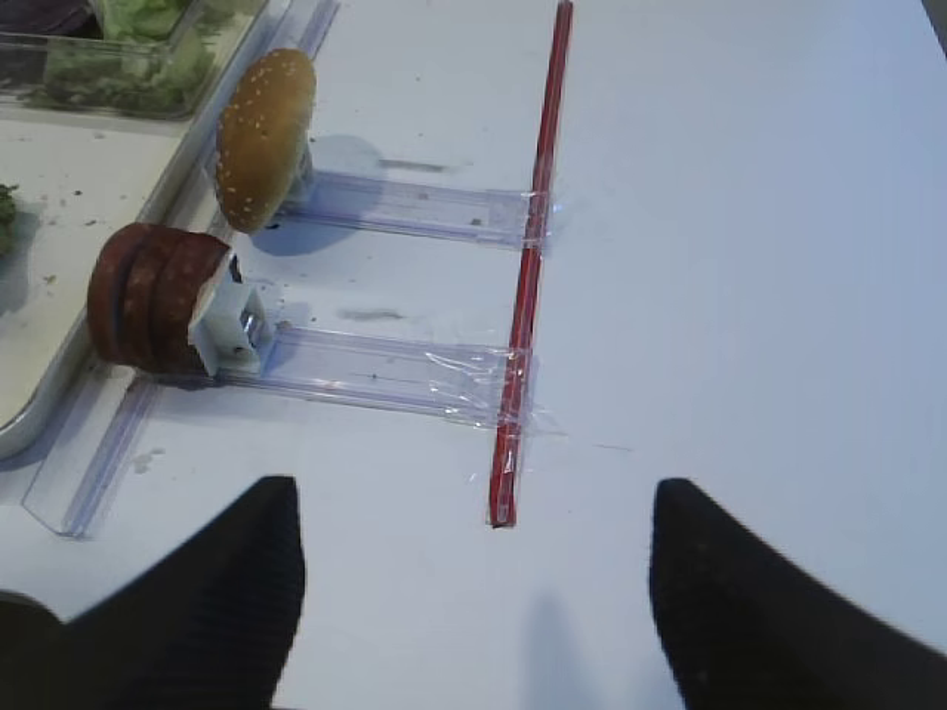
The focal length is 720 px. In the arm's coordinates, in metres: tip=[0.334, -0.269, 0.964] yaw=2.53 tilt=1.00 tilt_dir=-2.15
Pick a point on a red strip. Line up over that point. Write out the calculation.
Red strip: at (531, 252)
Spot straight below the gripper: (497, 702)
Offset right in the image ≈ 0.023 m
Offset up in the image ≈ 0.216 m
Image right, in the arm's axes = (cos(yaw), sin(yaw)) = (cos(2.53), sin(2.53)) = (-0.819, 0.574)
Image up, in the arm's axes = (-sin(yaw), cos(yaw)) = (-0.574, -0.819)
Move = offset right × image right + offset up × image up = 0.023 × (-0.819, 0.574) + 0.216 × (-0.574, -0.819) = (-0.143, -0.164) m
New position = tip + move = (0.334, -0.269) + (-0.143, -0.164) = (0.191, -0.433) m
Distance to move = √((-0.143)² + (-0.164)²) = 0.218 m
Lined up already (within 0.02 m)? 0.218 ≥ 0.02, so no
